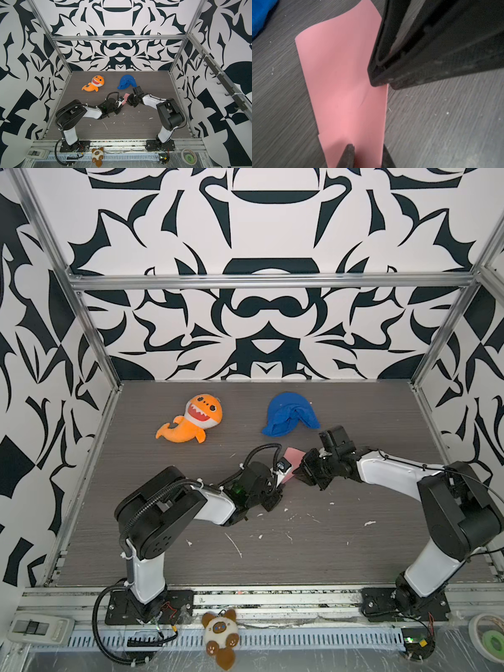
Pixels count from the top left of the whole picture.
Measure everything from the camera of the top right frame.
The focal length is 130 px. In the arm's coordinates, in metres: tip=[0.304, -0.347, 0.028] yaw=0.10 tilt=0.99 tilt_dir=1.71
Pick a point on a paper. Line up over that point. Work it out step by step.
Paper: pixel (344, 66)
Where the gripper would land: (363, 153)
Offset right in the image ≈ -0.019 m
Offset up in the image ≈ 0.078 m
Image right, in the arm's axes = (cos(yaw), sin(yaw)) = (cos(0.10), sin(0.10)) = (0.995, 0.100)
Image up, in the arm's axes = (-sin(yaw), cos(yaw)) = (-0.100, 0.995)
Move = offset right × image right + offset up × image up = -0.019 × (0.995, 0.100) + 0.078 × (-0.100, 0.995) = (-0.027, 0.076) m
Target = tip + move = (0.304, -0.347) + (-0.027, 0.076) = (0.277, -0.271) m
Distance to move = √((-0.027)² + 0.076²) = 0.081 m
Lined up to begin with (within 0.02 m)? 0.081 ≥ 0.02, so no
